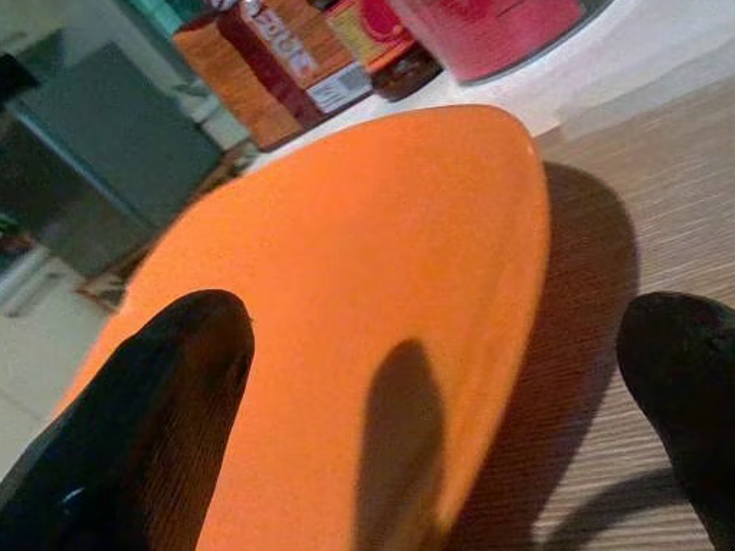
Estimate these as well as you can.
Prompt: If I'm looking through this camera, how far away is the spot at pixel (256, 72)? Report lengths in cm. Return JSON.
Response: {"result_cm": 47.6}

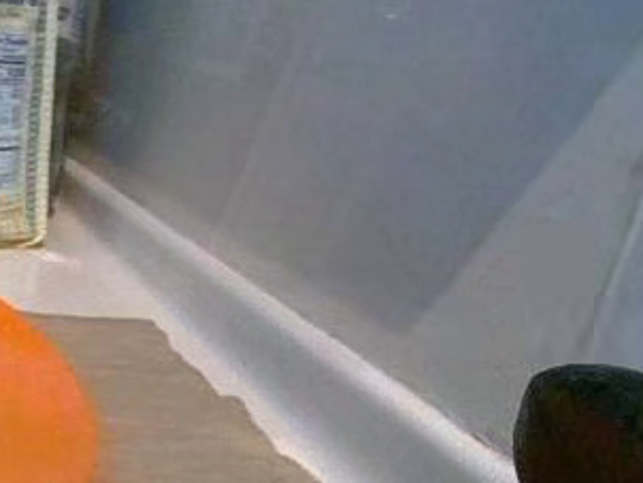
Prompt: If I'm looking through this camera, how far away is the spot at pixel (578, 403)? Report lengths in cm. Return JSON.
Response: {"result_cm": 9.3}

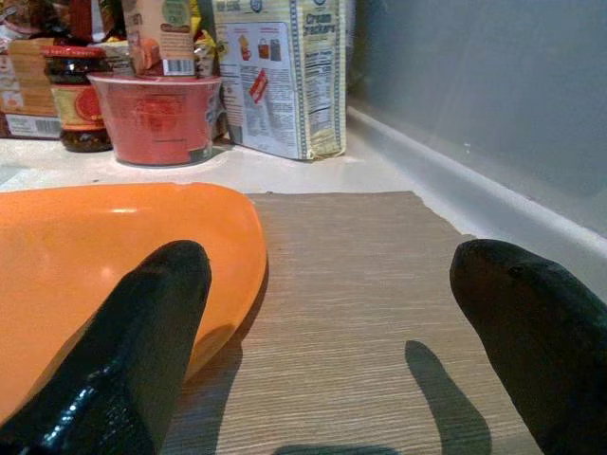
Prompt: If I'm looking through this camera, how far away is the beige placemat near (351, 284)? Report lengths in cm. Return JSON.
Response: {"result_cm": 20.3}

